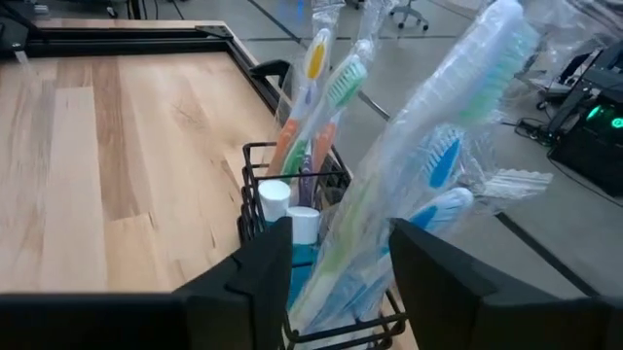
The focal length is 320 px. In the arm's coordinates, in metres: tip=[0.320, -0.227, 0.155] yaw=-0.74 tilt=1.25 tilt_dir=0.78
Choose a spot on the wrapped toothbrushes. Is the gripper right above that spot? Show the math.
Wrapped toothbrushes: pixel (375, 242)
Where the gripper would land: (312, 316)
Error right in the picture ~ 0.021 m
Error up in the picture ~ 0.016 m
Picture right, in the arm's axes = (cos(yaw), sin(yaw)) = (cos(-0.74), sin(-0.74)) = (0.738, -0.674)
Picture up, in the arm's axes = (-sin(yaw), cos(yaw)) = (0.674, 0.738)
Move = error right * picture right + error up * picture up = 0.021 * (0.738, -0.674) + 0.016 * (0.674, 0.738) = (0.026, -0.002) m
New position = tip + move = (0.320, -0.227) + (0.026, -0.002) = (0.346, -0.229) m
Distance to move = sqrt(0.026**2 + (-0.002)**2) = 0.026 m
Lined up (within 0.02 m)? 0.026 >= 0.02, so no
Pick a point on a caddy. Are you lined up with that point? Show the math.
Caddy: pixel (291, 147)
Where the gripper would land: (312, 316)
Error right in the picture ~ -0.018 m
Error up in the picture ~ 0.113 m
Picture right, in the arm's axes = (cos(yaw), sin(yaw)) = (cos(-0.74), sin(-0.74)) = (0.738, -0.674)
Picture up, in the arm's axes = (-sin(yaw), cos(yaw)) = (0.674, 0.738)
Move = error right * picture right + error up * picture up = -0.018 * (0.738, -0.674) + 0.113 * (0.674, 0.738) = (0.063, 0.096) m
New position = tip + move = (0.320, -0.227) + (0.063, 0.096) = (0.383, -0.131) m
Distance to move = sqrt(0.063**2 + 0.096**2) = 0.115 m
Lined up (within 0.02 m)? 0.115 >= 0.02, so no
